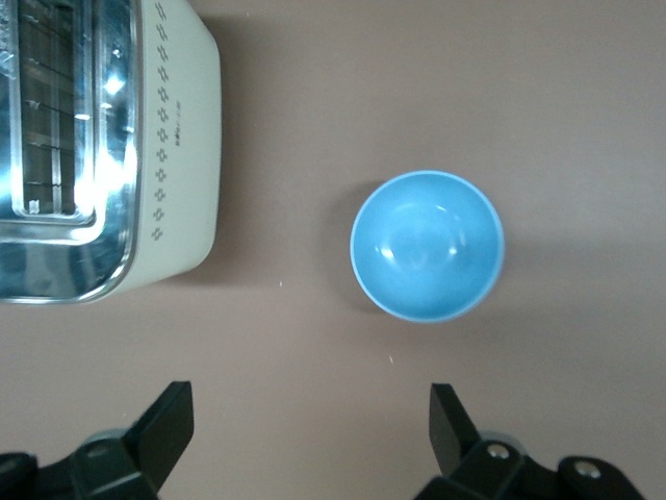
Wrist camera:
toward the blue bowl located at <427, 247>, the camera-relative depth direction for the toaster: farther
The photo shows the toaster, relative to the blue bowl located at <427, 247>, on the left.
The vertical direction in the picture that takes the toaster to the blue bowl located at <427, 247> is down.
